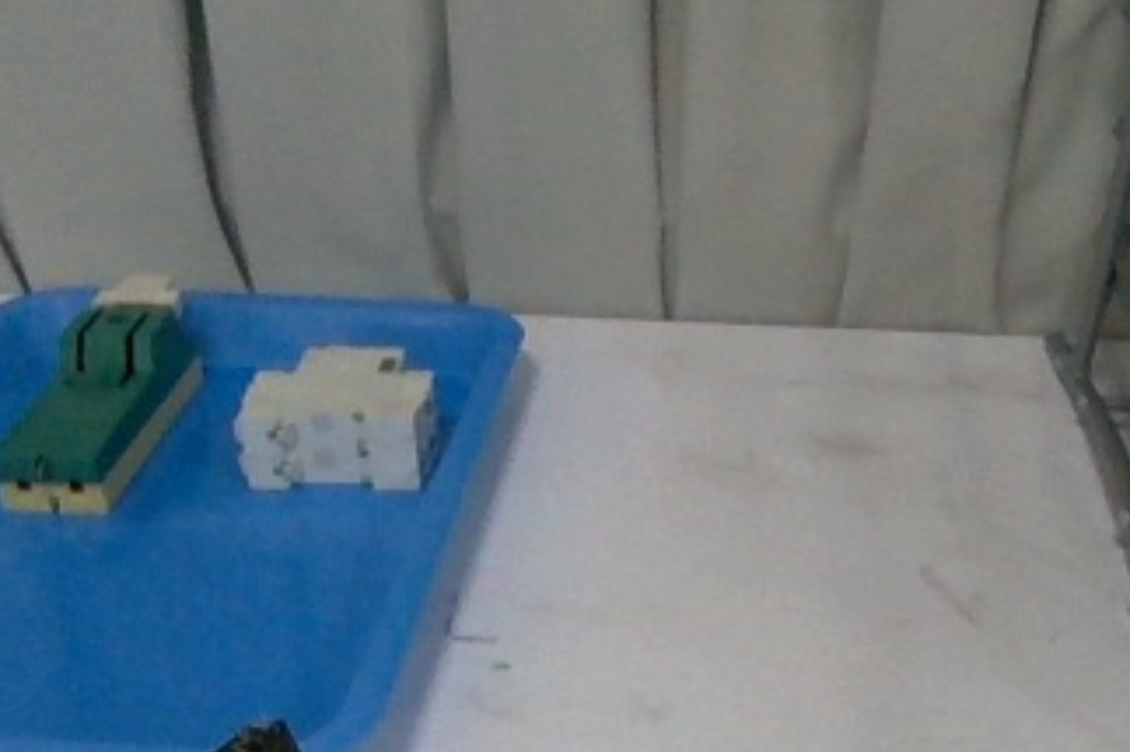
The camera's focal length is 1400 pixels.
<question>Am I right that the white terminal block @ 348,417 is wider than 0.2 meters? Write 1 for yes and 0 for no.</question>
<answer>0</answer>
